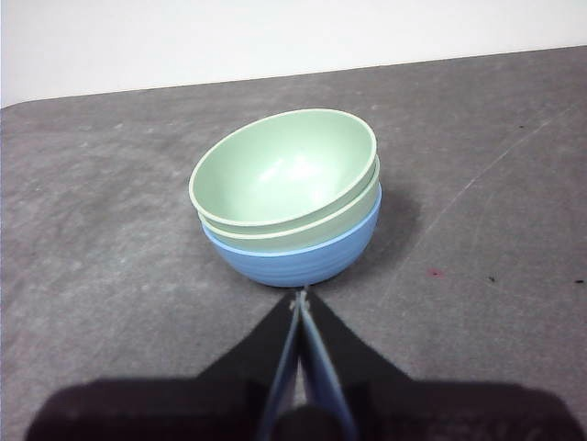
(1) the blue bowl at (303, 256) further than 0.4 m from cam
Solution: No
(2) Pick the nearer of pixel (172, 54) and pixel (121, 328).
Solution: Of pixel (172, 54) and pixel (121, 328), nearest the camera position is pixel (121, 328).
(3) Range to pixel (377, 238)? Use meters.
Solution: The range from the camera to pixel (377, 238) is 0.342 m.
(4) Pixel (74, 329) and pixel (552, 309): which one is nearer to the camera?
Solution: Checking pixel (74, 329) against pixel (552, 309), the one with less depth is pixel (552, 309).
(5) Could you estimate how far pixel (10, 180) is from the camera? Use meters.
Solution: The estimated depth of pixel (10, 180) from the camera is 0.571 m.
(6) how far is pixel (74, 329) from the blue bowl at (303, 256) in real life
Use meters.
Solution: The distance from the blue bowl at (303, 256) to pixel (74, 329) is 0.188 m.
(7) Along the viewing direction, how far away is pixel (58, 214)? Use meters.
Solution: Measured from the camera, pixel (58, 214) is 0.468 m away.
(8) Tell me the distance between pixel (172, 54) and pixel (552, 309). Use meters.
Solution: Pixel (172, 54) and pixel (552, 309) sit about 0.746 m from each other.
